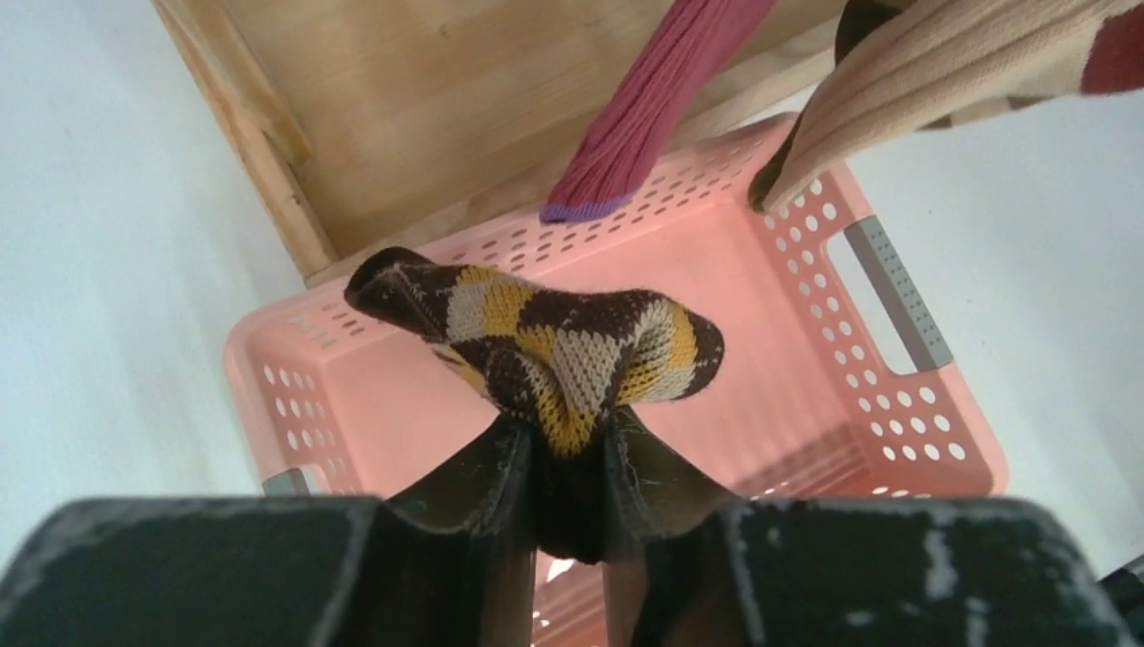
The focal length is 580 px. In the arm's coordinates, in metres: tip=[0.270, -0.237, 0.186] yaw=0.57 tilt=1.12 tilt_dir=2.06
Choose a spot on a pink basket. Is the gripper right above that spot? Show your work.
Pink basket: pixel (816, 423)
Spot straight below the gripper: (569, 394)
Gap right in the picture ≈ 0.173 m
Gap up in the picture ≈ 0.003 m
Picture right, in the arm's axes = (cos(yaw), sin(yaw)) = (cos(0.57), sin(0.57)) = (0.842, 0.540)
Picture up, in the arm's axes = (-sin(yaw), cos(yaw)) = (-0.540, 0.842)
Move = gap right × picture right + gap up × picture up = 0.173 × (0.842, 0.540) + 0.003 × (-0.540, 0.842) = (0.144, 0.096) m
Goal = tip + move = (0.270, -0.237) + (0.144, 0.096) = (0.414, -0.141) m
Length of the move = √(0.144² + 0.096²) = 0.173 m
Lined up (within 0.02 m)? 0.173 ≥ 0.02, so no
